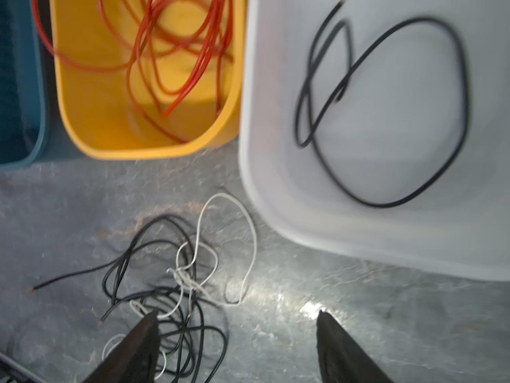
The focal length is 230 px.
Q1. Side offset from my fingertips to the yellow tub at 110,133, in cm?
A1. Something like 11.4 centimeters left.

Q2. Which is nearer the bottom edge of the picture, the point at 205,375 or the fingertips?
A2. The point at 205,375 is nearer the bottom of the picture than the fingertips.

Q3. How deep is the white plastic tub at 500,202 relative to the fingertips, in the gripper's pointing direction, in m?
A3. Around 0.057 meters to go.

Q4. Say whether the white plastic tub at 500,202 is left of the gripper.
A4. No.

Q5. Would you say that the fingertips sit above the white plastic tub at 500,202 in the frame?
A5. No.

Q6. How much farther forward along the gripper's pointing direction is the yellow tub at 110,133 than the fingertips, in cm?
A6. Approximately 15.1 centimeters.

